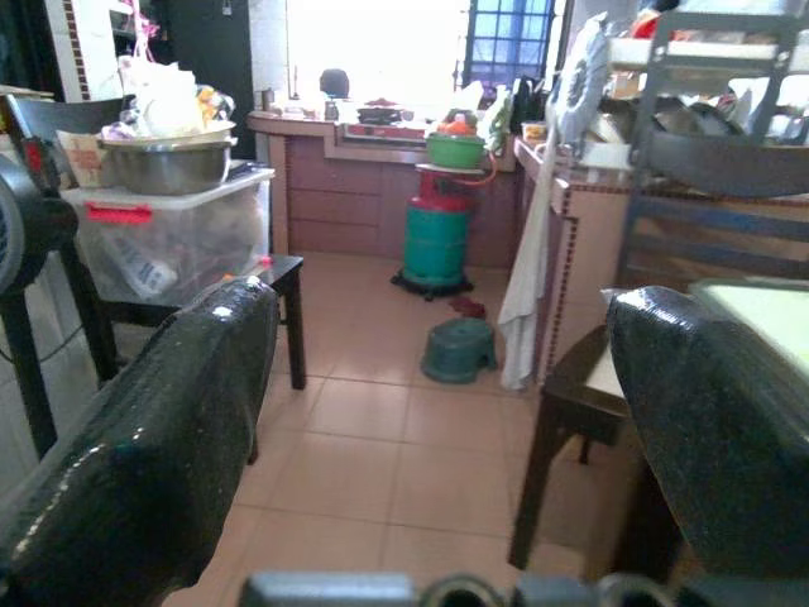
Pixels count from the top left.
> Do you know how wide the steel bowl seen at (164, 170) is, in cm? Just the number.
10.1
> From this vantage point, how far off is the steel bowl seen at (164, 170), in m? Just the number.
1.033
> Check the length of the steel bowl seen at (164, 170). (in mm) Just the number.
224
